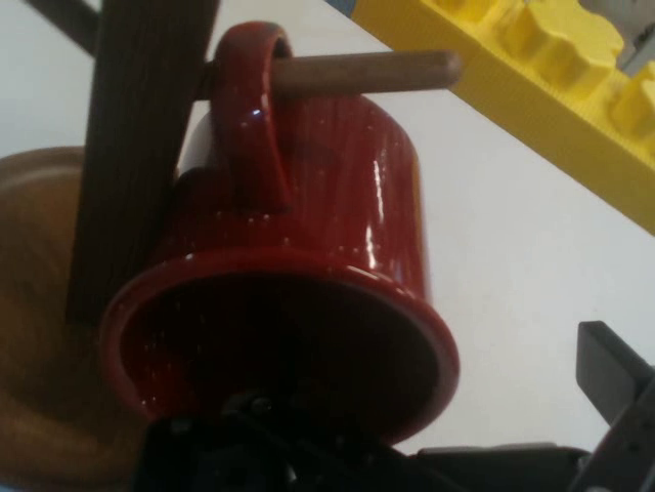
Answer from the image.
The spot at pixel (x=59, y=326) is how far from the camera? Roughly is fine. 0.24 m.
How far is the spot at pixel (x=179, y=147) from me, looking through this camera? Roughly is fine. 0.17 m.
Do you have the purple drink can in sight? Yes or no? No.
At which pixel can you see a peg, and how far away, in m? (x=363, y=73), 0.15 m
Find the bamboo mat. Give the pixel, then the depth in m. Can't see any bamboo mat.
